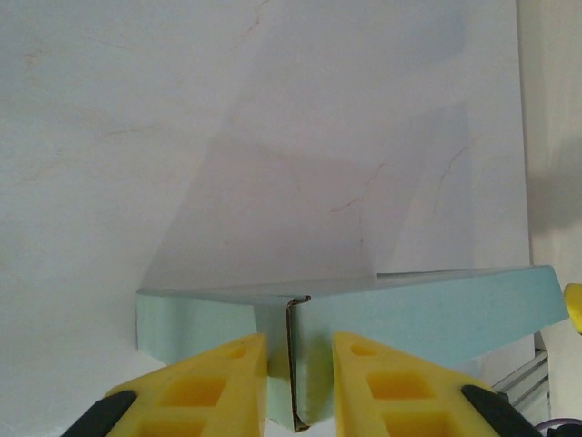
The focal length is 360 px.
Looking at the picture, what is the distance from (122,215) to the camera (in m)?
0.185

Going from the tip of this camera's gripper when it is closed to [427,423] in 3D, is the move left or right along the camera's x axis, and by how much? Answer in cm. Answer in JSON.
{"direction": "right", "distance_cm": 2.1}

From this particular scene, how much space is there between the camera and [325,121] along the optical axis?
28.9 centimetres

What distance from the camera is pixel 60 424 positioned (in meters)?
0.163

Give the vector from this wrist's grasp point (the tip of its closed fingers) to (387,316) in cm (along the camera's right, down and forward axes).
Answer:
(2.9, -0.4, 2.0)

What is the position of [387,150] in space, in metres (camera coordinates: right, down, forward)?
(0.093, -0.065, 0.344)

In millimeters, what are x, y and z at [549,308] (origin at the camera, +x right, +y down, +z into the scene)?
(144, 50, 197)

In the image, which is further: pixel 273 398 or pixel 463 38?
pixel 463 38

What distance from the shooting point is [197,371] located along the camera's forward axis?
0.072m

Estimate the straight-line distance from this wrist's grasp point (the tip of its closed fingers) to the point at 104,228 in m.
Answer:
0.132

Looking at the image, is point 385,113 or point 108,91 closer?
point 108,91

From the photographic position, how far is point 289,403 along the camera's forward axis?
8.8 centimetres

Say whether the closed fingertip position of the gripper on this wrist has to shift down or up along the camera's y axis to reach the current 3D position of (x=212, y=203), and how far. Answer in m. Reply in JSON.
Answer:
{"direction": "up", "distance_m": 0.044}

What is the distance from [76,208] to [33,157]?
29 millimetres

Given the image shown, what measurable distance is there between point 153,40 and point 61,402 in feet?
0.629

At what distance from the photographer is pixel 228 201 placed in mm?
227

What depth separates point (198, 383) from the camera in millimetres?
72

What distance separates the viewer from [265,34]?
255 mm

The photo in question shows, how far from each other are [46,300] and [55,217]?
3.9 centimetres

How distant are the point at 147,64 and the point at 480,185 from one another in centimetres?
44.3

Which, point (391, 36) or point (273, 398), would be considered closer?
point (273, 398)

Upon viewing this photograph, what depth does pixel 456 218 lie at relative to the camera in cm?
43.0

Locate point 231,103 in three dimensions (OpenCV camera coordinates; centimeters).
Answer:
(-3.9, -7.4, 23.2)

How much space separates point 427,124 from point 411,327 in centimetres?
33.2

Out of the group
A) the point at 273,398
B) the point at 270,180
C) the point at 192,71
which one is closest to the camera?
the point at 273,398

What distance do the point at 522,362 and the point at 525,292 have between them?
47.8 centimetres

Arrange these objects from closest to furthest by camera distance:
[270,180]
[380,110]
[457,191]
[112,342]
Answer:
[112,342] < [270,180] < [380,110] < [457,191]
